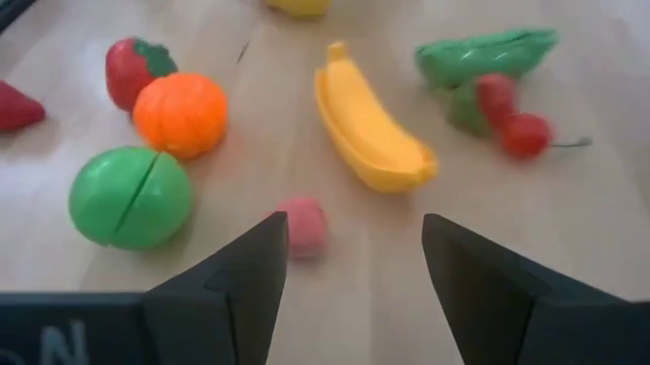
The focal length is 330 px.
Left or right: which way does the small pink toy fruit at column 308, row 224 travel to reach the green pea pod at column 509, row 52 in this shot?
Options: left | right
right
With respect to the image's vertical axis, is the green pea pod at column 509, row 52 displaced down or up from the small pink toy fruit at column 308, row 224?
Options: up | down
up
